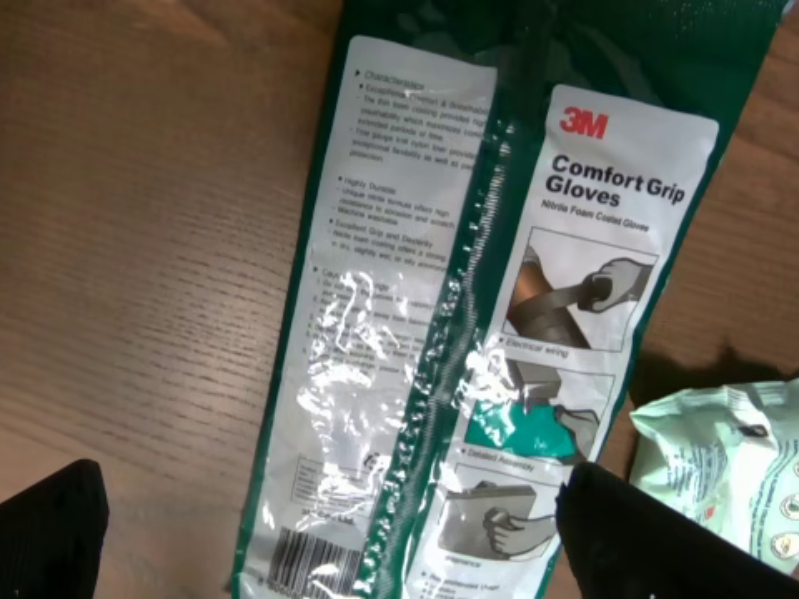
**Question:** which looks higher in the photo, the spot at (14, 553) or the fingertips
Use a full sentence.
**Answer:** In the photo, the fingertips appear higher than the spot at (14, 553).

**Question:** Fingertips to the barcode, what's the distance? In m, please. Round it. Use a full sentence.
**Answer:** Measured at the fingertips, my distance to the barcode is 0.16 m.

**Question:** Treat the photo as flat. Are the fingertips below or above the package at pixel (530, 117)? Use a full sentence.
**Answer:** In the photo, the fingertips are below the package at pixel (530, 117).

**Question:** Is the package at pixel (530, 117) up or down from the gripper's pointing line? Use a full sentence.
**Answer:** For pointing at the package at pixel (530, 117), the required vertical shift in the tool frame is up.

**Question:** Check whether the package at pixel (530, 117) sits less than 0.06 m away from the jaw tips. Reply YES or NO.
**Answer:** NO

